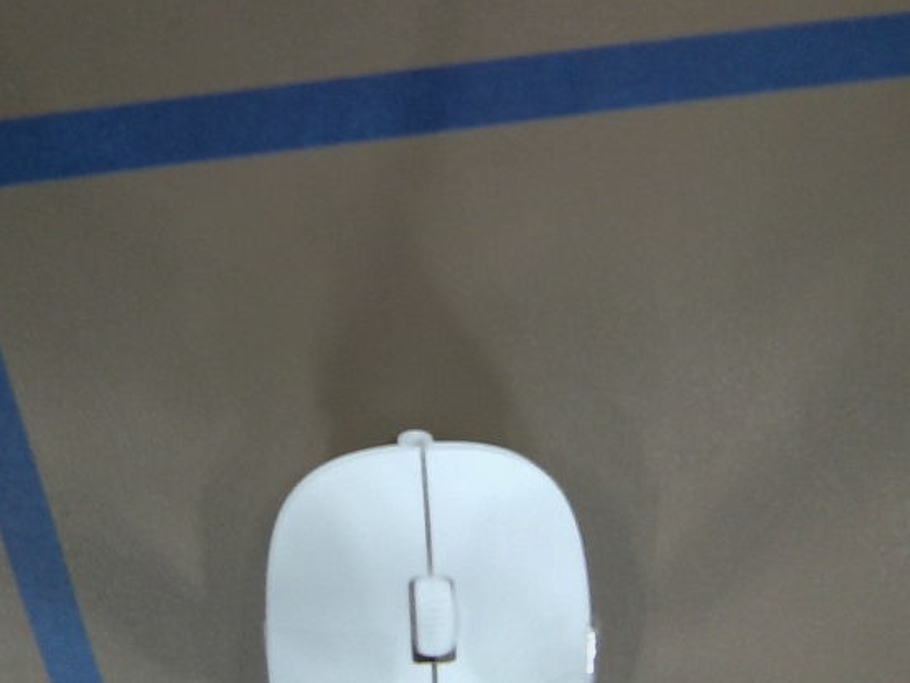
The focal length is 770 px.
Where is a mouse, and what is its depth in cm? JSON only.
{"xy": [427, 569], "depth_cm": 12.5}
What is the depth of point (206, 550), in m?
0.147
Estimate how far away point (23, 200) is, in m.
0.122
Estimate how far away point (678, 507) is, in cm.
15.3
